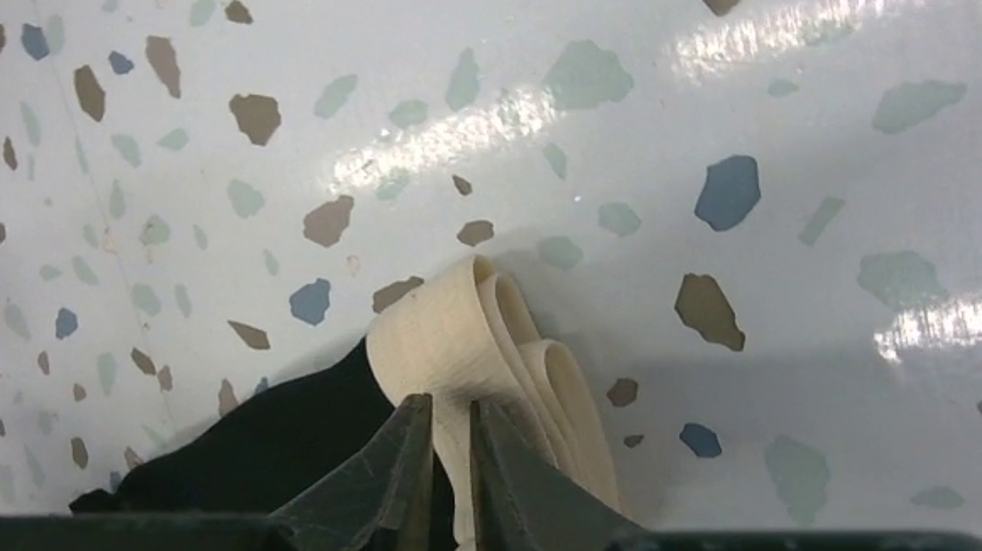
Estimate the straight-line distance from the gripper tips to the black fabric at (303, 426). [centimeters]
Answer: 7.6 centimeters
